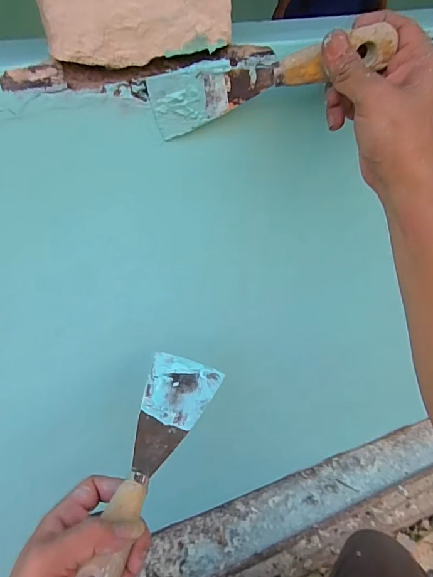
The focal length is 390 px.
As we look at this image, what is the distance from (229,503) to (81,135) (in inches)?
30.71

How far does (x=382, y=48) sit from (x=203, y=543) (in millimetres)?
814

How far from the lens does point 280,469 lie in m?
0.82

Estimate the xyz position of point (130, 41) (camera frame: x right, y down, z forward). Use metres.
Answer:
(-0.058, -0.166, 0.262)

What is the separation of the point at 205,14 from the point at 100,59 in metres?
0.08

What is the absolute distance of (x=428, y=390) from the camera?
29.5cm

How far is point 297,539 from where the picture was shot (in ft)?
2.44

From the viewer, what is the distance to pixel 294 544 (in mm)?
738

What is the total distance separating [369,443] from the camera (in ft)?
2.87

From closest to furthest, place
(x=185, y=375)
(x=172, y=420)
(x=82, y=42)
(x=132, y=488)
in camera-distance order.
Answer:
(x=82, y=42) → (x=132, y=488) → (x=172, y=420) → (x=185, y=375)

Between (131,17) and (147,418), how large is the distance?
0.30m

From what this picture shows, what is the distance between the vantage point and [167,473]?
0.77m

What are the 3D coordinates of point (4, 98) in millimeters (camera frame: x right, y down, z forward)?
(-140, -125, 257)

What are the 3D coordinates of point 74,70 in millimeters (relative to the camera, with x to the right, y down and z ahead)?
(-97, -148, 264)

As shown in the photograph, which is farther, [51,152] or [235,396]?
[235,396]

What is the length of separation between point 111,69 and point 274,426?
2.474 ft

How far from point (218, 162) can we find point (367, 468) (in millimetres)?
721

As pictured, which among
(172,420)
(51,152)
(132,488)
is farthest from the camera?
(51,152)

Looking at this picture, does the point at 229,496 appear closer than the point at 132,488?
No

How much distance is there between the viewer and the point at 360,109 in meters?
0.26

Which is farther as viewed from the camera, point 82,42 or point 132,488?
point 132,488

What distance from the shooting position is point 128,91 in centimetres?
28.4

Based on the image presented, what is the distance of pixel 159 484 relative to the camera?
2.499 feet
